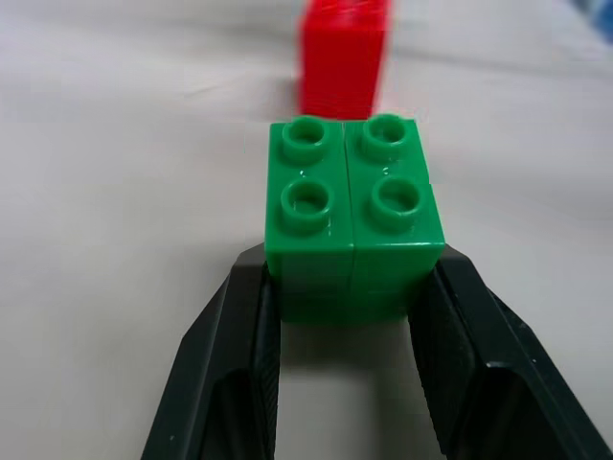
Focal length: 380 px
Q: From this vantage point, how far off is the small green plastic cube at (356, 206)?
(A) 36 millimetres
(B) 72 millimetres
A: (B) 72 millimetres
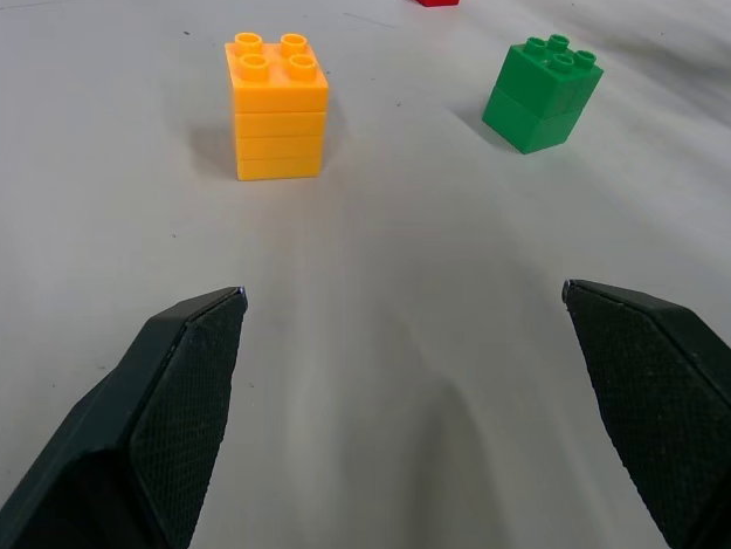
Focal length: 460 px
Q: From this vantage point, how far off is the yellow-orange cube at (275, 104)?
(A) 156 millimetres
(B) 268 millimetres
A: (A) 156 millimetres
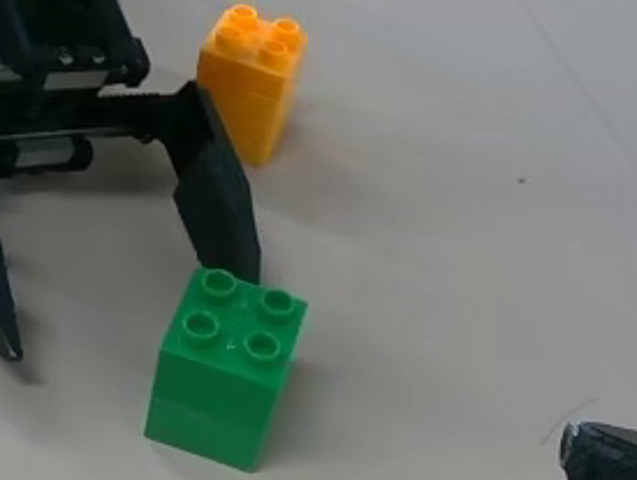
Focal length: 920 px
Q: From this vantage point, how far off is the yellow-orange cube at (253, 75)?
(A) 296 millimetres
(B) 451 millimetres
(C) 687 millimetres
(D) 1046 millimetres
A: (A) 296 millimetres
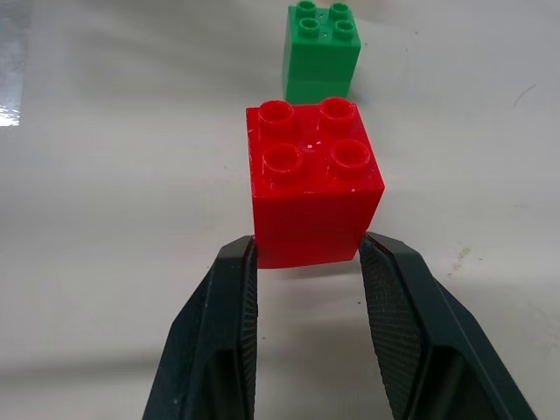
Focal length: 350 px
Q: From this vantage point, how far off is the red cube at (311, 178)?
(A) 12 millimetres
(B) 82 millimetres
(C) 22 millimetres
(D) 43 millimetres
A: (B) 82 millimetres
